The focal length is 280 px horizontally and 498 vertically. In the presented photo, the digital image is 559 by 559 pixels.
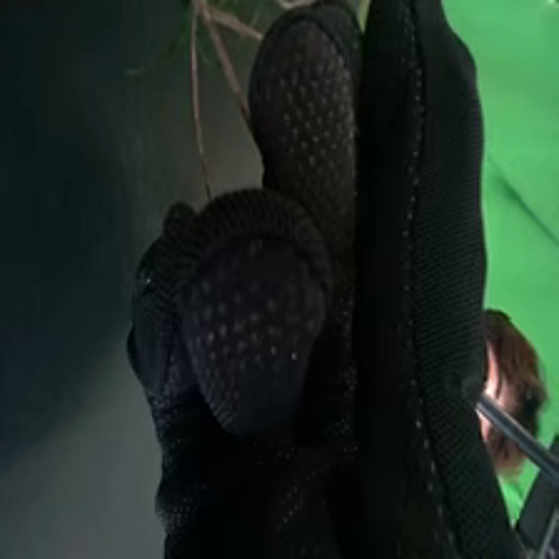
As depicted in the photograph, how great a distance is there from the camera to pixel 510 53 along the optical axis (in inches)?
34.30

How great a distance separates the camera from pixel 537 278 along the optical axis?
0.92 m

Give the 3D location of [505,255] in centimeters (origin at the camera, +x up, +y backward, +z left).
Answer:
(4.1, -94.8, -75.7)

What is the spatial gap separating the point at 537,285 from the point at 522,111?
32.3 cm

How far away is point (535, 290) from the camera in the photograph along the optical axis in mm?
921

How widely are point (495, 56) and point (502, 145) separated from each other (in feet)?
0.54

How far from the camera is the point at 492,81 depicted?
90.2 cm

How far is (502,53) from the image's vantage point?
0.88 metres

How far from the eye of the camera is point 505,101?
897mm

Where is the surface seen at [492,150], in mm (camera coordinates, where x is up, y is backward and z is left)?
(238, -936, -705)

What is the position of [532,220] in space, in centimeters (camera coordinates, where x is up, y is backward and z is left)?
(10.5, -92.2, -82.6)

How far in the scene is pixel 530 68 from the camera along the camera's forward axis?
33.77 inches

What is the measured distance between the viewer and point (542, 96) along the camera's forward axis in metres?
0.86

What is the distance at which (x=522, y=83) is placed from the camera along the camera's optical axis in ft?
2.86
